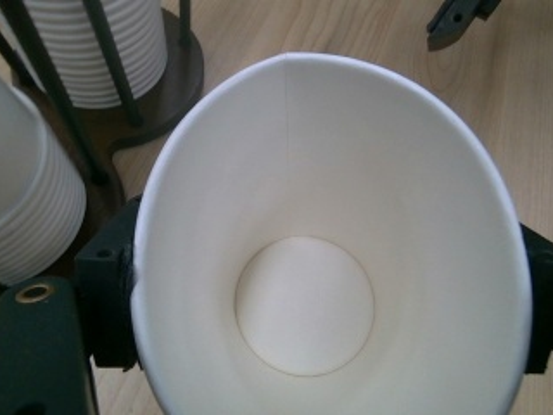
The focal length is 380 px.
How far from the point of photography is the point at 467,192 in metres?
0.078

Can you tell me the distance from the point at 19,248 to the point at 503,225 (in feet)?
0.508

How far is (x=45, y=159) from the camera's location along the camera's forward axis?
133mm

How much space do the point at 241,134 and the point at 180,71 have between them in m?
0.153

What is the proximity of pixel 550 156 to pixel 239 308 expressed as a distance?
9.34 inches

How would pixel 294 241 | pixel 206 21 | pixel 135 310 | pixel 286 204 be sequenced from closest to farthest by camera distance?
pixel 135 310 < pixel 286 204 < pixel 294 241 < pixel 206 21

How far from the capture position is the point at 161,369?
0.063 m

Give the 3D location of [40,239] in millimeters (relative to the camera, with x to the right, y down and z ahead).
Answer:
(-94, 13, 146)

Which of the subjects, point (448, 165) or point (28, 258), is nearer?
point (448, 165)

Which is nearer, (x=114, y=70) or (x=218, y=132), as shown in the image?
(x=218, y=132)

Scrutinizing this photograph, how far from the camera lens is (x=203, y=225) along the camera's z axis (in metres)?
0.092

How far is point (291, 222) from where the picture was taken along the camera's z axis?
135 millimetres

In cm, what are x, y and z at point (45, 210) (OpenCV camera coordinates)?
(-8.8, 0.1, 14.0)

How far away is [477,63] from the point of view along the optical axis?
27.7 centimetres

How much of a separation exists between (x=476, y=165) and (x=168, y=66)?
19.2 centimetres

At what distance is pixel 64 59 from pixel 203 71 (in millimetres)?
81

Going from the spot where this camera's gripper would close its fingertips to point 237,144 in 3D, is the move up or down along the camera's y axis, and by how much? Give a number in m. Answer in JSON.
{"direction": "up", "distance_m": 0.017}

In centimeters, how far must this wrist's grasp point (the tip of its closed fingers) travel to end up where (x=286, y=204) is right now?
1.3

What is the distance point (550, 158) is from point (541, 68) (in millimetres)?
82

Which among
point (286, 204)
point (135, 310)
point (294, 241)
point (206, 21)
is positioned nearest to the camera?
point (135, 310)

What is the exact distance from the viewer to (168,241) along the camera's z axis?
7.7 centimetres

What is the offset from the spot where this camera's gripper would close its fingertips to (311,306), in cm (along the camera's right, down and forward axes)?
(0.6, 3.3, 1.9)

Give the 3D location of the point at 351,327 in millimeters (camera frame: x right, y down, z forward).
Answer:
(25, 40, 126)

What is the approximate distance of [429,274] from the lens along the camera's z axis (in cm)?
9.1

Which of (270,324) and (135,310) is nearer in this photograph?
(135,310)

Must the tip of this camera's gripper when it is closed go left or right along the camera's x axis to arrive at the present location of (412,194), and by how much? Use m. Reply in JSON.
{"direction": "right", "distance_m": 0.027}

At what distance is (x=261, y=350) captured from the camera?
0.126 m
